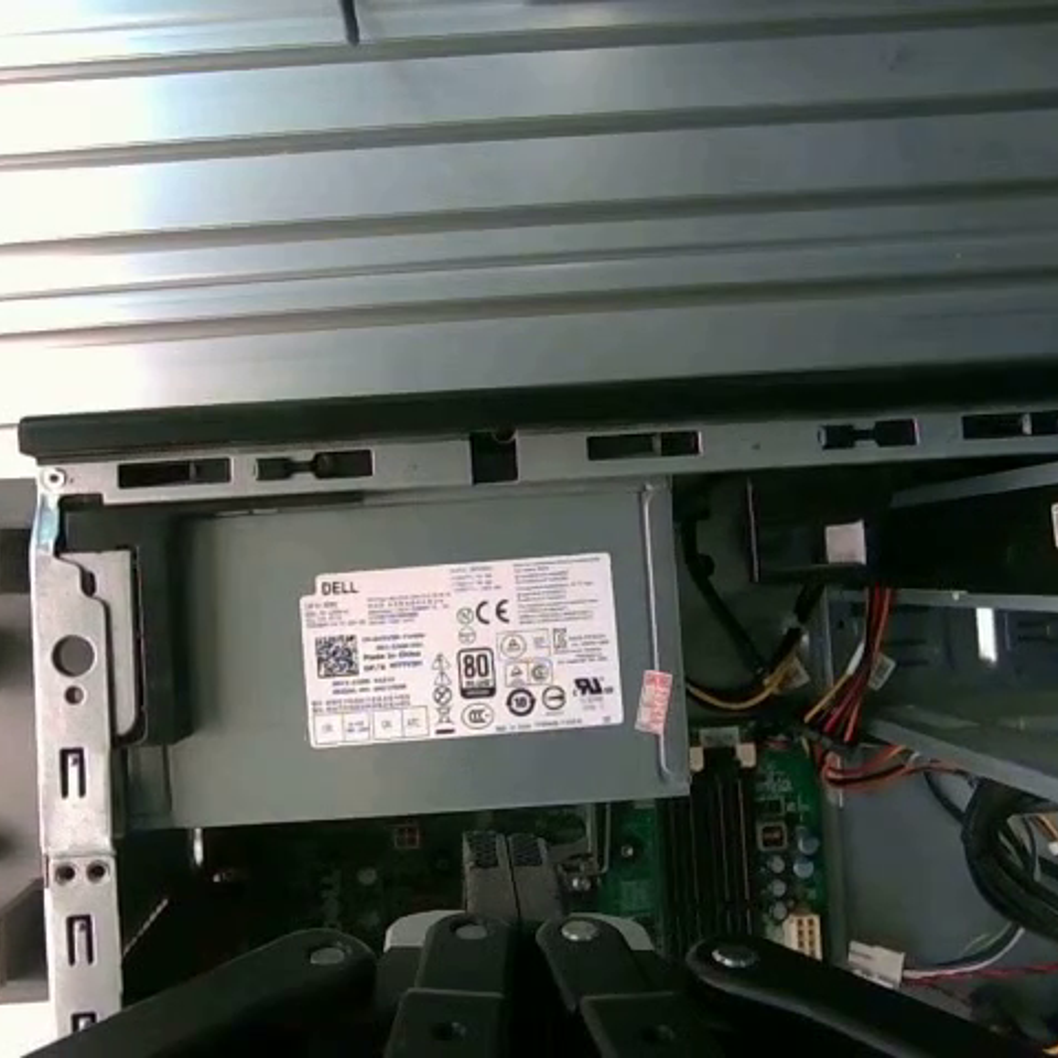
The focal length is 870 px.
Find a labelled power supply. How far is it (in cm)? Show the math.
Position in the image: (419, 660)
Opposite edges: (185, 669), (669, 637)
Span in the image = √((669 − 185)² + (669 − 637)²) = 485 px
True span ≈ 12.0 cm
Distance = focal length × true span / span in the image = 870 × 12.0 / 485 = 21.5 cm
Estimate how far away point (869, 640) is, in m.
0.316
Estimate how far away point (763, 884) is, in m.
0.348
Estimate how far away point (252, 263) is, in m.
0.381
